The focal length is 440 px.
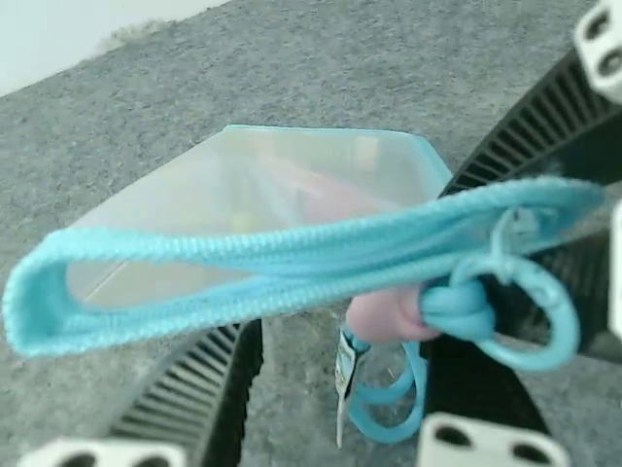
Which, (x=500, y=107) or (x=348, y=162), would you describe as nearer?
(x=348, y=162)

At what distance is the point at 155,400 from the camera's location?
0.086 m

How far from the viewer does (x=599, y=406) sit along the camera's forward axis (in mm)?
173

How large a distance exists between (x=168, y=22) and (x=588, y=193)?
420 millimetres

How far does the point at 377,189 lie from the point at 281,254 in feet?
0.503

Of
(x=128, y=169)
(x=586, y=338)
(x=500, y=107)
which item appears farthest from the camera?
(x=128, y=169)

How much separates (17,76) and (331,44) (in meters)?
0.279

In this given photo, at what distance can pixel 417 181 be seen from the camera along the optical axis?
227 millimetres

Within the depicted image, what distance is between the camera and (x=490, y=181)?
0.364 feet

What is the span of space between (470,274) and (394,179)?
14.4 cm

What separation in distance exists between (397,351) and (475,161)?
0.367 ft

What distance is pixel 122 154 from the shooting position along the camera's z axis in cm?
31.7

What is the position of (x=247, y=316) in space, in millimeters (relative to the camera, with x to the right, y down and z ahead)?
(-12, 16, 83)

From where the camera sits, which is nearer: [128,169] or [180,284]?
[180,284]

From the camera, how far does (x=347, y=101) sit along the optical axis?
30.9 cm

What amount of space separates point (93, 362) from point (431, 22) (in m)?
0.334

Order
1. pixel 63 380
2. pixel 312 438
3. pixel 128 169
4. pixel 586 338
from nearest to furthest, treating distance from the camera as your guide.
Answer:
1. pixel 586 338
2. pixel 312 438
3. pixel 63 380
4. pixel 128 169

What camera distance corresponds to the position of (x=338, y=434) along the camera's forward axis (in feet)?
0.586

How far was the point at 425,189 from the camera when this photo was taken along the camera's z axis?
0.222 m

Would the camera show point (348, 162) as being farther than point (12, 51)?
No

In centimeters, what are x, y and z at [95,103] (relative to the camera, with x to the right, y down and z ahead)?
(-17.6, -10.8, 36.2)

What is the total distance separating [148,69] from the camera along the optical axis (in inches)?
14.93

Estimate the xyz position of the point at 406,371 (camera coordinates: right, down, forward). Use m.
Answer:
(0.042, 0.059, 0.190)
